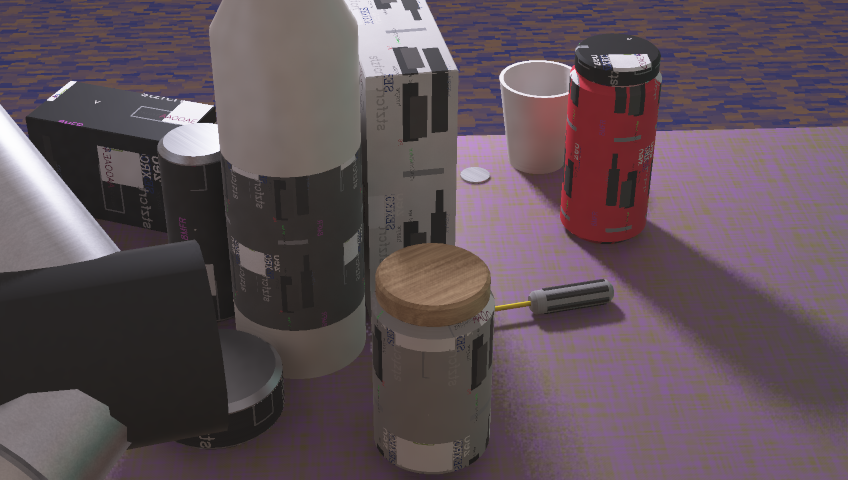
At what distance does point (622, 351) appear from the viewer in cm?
91.6

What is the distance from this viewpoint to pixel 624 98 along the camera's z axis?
95.1 cm

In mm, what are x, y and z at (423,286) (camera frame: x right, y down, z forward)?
(0, 26, 759)

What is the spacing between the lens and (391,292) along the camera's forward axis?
2.475ft

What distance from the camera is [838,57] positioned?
306.9 cm

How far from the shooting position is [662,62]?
9.989 feet

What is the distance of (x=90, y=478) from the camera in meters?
0.600

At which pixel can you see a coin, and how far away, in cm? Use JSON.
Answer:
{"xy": [475, 175], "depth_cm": 110.7}

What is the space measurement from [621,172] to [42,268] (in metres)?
0.489

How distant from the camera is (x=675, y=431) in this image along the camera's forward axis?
2.785ft

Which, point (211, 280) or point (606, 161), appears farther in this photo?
point (606, 161)

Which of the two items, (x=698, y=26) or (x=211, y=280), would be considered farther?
(x=698, y=26)

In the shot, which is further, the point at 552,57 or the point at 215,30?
the point at 552,57

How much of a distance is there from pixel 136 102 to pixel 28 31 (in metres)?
2.278

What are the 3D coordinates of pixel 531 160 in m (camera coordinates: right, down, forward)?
(0.088, -0.065, 1.105)

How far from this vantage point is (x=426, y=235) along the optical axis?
2.979 ft

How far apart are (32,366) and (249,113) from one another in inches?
9.67

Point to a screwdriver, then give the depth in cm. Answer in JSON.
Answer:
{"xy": [566, 297], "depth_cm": 94.4}

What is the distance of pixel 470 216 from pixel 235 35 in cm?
33.8
